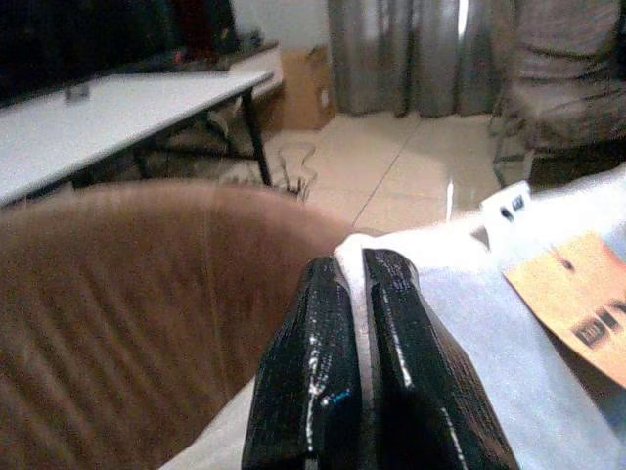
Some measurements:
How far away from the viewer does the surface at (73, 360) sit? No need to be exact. approx. 47 centimeters
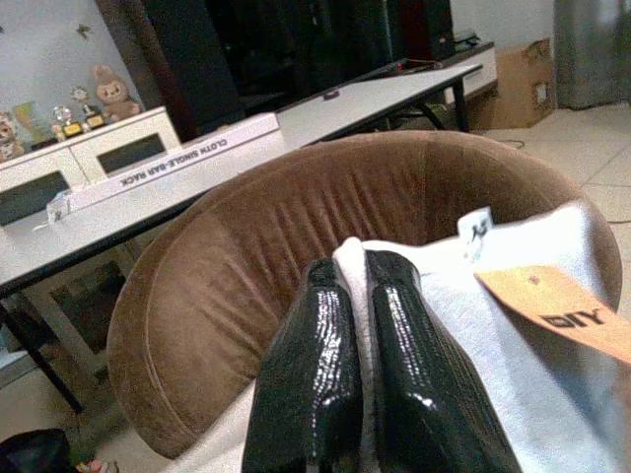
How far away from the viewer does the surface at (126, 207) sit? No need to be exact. approx. 100 centimeters
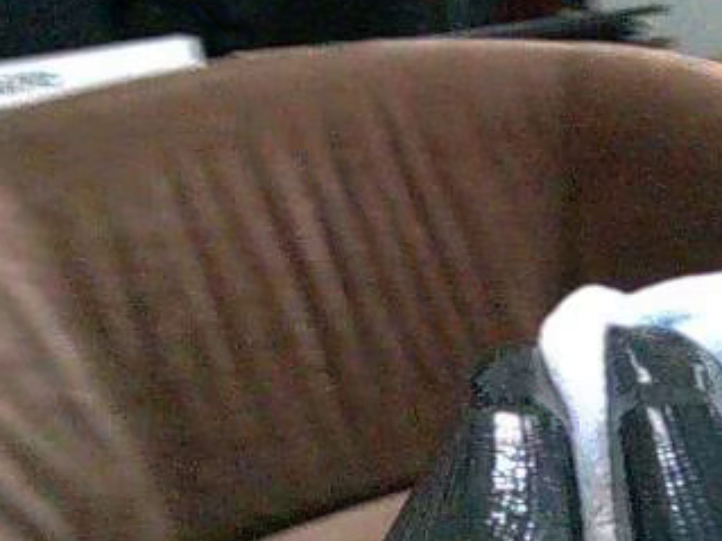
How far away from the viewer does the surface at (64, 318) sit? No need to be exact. approx. 67 centimeters
